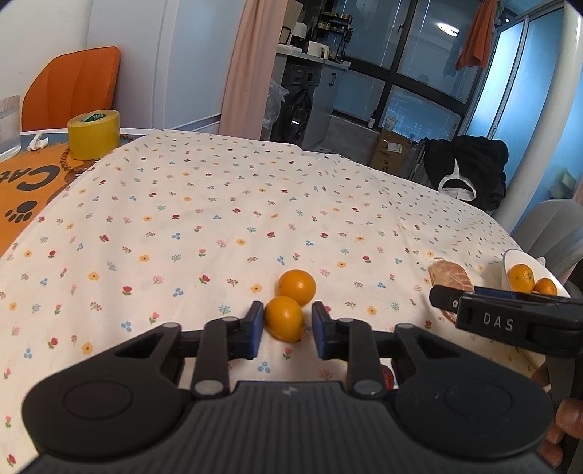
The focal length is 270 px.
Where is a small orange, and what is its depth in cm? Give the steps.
Pixel: (296, 283)
Edge pixels: (280, 277), (314, 294)
Size in pixels = sqrt((314 - 280)**2 + (294 - 277)**2) = 38 px
Physical size ~ 2.5 cm
Distance = focal length * physical size / size in pixels = 270 * 2.5 / 38 = 17.8 cm
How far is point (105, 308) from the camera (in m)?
0.139
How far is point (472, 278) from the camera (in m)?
0.252
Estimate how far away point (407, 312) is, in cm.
20.1
